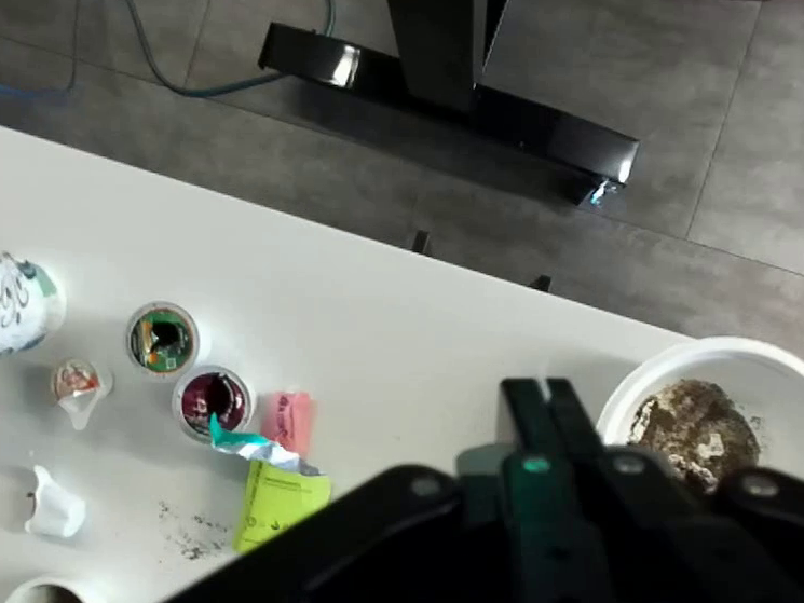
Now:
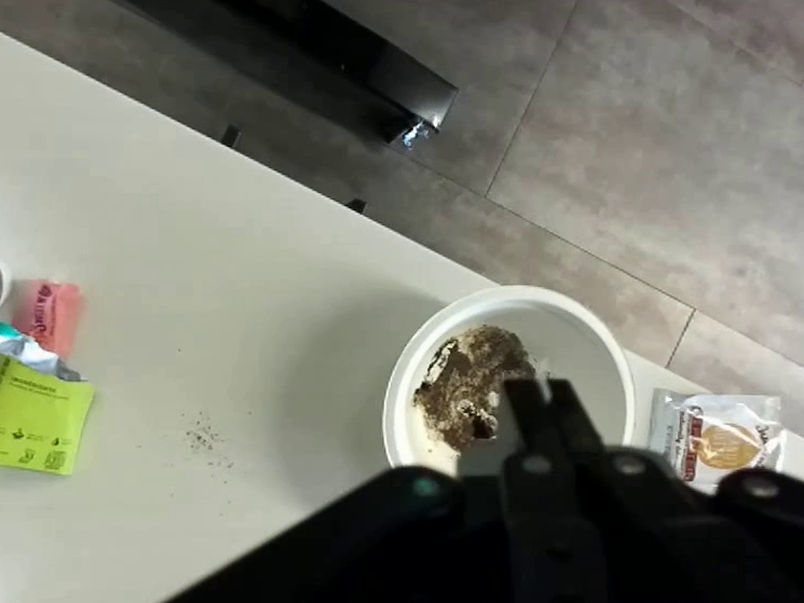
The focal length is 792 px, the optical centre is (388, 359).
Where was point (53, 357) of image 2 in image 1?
[295, 457]
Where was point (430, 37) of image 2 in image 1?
[604, 96]
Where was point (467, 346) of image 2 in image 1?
[668, 402]
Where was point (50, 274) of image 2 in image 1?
[285, 386]
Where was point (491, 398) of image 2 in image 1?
[701, 450]
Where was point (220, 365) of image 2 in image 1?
[435, 447]
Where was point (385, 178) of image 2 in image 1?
[579, 239]
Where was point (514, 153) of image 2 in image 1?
[710, 190]
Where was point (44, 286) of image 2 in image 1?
[282, 397]
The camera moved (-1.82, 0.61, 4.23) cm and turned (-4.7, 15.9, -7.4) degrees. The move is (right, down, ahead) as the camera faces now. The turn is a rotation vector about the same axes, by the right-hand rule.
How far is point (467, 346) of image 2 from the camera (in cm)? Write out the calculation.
Same point in image 1: (668, 402)
Lens distortion: small
With the camera's turn undone = (668, 402) rotated by (4.7, -15.9, 7.4) degrees = (434, 356)
Disparity in x = 434 − 467 = -33 px
Pixels from centre = 434 − 388 = 46 px
Depth = (focal length × move right − pixels from centre × move ahead) ÷ disparity = (792 × (-1.82) − 46 × 4.23) ÷ (-33) = (-1441.44 − 194.58) ÷ (-33) = -1636.02 ÷ (-33) = 49.6 cm
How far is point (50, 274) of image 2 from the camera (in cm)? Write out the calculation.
Same point in image 1: (285, 386)
Lens distortion: small
With the camera's turn undone = (285, 386) rotated by (4.7, -15.9, 7.4) degrees = (48, 291)
Disparity in y = 291 − 274 = 17 px
Pixels from centre = 291 − 359 = -68 px
Depth = (focal length × move down − pixels from centre × move ahead) ÷ disparity = (792 × 0.61 − (-68) × 4.23) ÷ 17 = (483.12 − (-287.64)) ÷ 17 = 770.76 ÷ 17 = 45.3 cm
